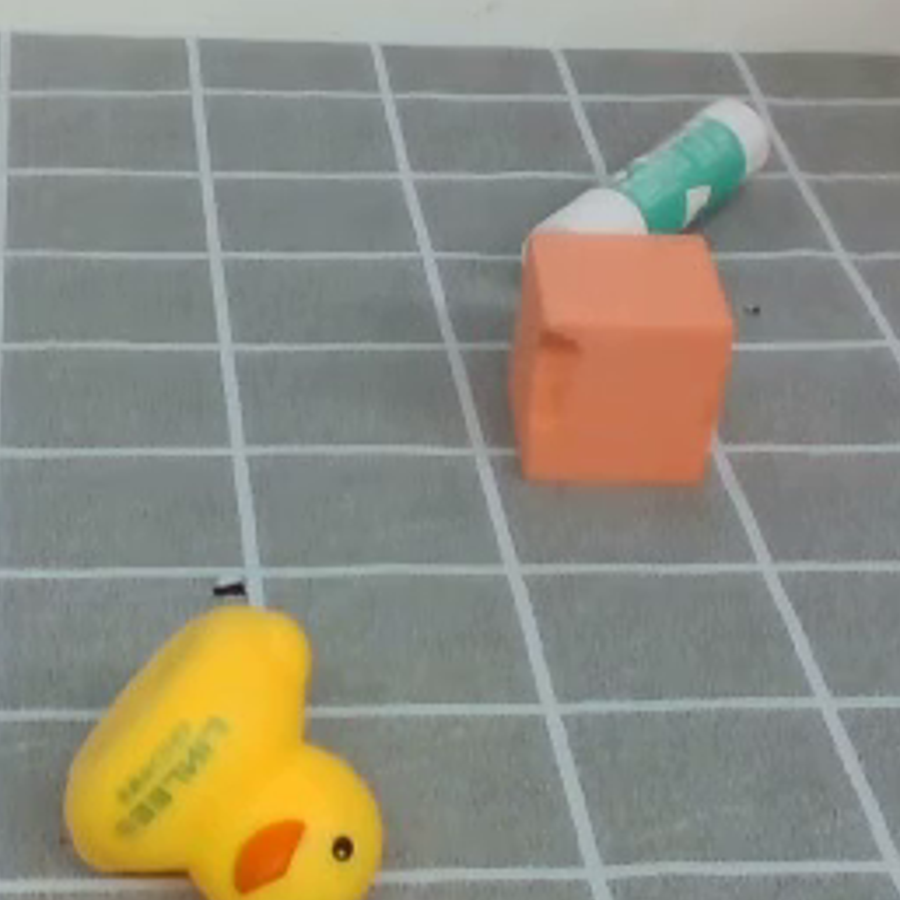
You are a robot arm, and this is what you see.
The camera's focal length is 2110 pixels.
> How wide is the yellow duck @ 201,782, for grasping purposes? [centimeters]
around 4.3 centimeters
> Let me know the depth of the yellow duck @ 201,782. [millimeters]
around 302 millimeters
